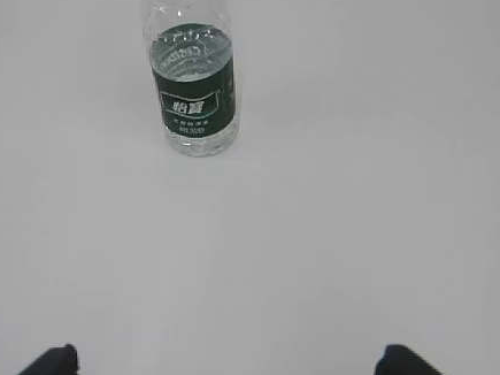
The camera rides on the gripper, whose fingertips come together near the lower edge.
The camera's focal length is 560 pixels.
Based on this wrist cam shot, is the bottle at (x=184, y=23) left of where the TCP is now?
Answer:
yes
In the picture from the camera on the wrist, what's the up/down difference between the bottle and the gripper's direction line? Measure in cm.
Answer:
up 5.4 cm
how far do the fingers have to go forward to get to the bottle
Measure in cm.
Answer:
about 28.3 cm
